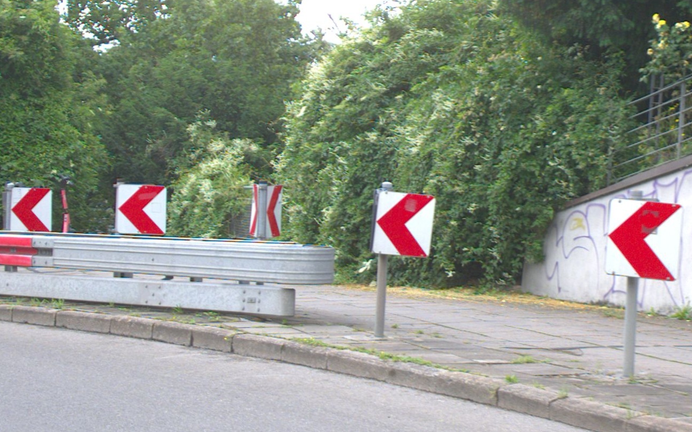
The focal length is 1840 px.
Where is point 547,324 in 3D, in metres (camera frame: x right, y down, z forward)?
(1.85, 0.99, 16.90)

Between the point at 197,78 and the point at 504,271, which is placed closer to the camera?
the point at 504,271

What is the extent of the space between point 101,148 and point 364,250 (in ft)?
43.8

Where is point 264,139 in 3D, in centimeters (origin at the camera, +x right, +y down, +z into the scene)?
(-160, -149, 3630)

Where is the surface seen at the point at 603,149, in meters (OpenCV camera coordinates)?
(2.79, -0.72, 19.94)

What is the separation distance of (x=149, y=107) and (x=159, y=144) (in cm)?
77

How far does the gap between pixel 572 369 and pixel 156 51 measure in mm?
34689

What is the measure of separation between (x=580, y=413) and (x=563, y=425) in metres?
0.73

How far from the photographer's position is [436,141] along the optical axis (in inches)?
848

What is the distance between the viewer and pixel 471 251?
2195 centimetres

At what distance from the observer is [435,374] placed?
12636 millimetres

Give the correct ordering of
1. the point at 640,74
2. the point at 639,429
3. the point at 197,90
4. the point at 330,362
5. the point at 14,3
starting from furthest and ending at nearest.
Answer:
1. the point at 197,90
2. the point at 14,3
3. the point at 640,74
4. the point at 330,362
5. the point at 639,429

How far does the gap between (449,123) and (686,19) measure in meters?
2.96

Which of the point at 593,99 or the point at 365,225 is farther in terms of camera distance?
the point at 365,225

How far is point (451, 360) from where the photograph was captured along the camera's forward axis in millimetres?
14116

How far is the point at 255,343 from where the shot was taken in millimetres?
15122

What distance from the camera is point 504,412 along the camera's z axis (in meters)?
11.6

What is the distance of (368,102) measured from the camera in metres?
23.1

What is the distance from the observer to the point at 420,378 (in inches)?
505

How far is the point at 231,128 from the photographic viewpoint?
36.9 m

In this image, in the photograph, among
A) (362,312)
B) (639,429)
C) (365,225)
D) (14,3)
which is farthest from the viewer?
(14,3)

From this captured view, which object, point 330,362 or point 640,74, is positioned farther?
point 640,74

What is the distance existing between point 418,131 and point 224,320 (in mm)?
6860
